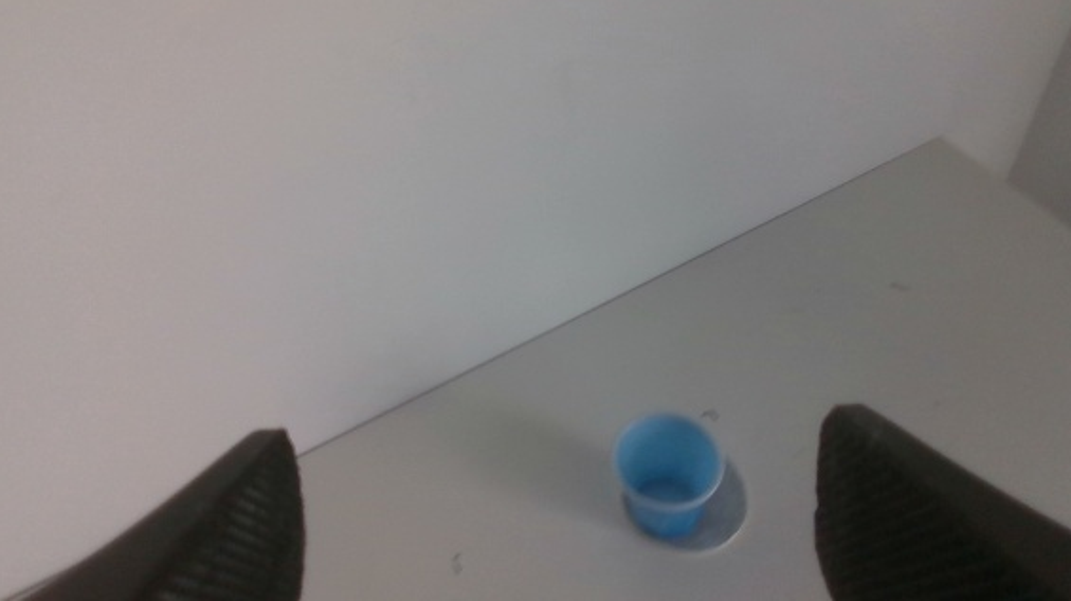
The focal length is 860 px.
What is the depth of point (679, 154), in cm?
66.2
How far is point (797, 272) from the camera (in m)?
0.789
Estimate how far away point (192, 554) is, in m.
0.087
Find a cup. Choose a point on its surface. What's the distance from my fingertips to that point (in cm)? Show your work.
Where the fingertips would meet: at (566, 483), depth ≈ 11.9 cm
Cup: at (666, 452), depth ≈ 62.8 cm
Ahead = object depth - fingertip depth = 62.8 - 11.9 = 50.9 cm
Right of the fingertips ≈ 9.0 cm
Down from the fingertips ≈ 10.9 cm
Total distance = √(ahead² + right² + down²) = √(50.9² + 9.0² + 10.9²) = 52.8 cm
